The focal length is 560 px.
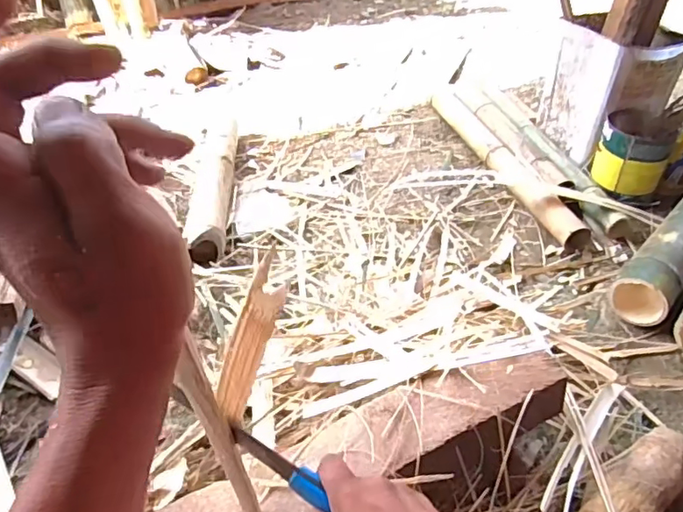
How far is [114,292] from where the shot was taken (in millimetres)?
196

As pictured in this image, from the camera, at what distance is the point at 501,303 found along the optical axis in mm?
1067

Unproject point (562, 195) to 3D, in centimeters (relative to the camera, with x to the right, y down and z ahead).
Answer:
(56.0, -15.5, 138.0)

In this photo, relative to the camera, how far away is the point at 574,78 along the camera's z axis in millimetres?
1545

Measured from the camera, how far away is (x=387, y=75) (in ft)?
7.148

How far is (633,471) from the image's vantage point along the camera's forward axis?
30.98 inches

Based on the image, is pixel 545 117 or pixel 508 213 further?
pixel 545 117

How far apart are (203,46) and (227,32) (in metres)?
0.177

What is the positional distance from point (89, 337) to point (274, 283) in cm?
99.0

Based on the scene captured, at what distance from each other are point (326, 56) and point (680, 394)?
1873mm

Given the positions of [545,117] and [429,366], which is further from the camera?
[545,117]

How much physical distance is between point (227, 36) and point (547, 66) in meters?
1.325

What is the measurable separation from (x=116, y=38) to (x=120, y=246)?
2451 millimetres

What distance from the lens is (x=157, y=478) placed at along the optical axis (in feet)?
2.860

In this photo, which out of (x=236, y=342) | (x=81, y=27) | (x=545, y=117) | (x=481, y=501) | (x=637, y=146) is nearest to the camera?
(x=236, y=342)

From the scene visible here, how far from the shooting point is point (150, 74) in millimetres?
2089

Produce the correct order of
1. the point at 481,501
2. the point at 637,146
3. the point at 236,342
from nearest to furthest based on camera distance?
the point at 236,342 → the point at 481,501 → the point at 637,146

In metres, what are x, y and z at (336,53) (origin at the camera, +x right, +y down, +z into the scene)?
(-0.020, -0.861, 2.375)

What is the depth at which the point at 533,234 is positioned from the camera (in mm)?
1343

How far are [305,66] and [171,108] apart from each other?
59.5 cm

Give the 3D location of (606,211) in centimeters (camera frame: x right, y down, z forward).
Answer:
(66.0, -11.0, 134.9)

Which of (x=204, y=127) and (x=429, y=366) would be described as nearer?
(x=429, y=366)

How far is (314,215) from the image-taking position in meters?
1.409
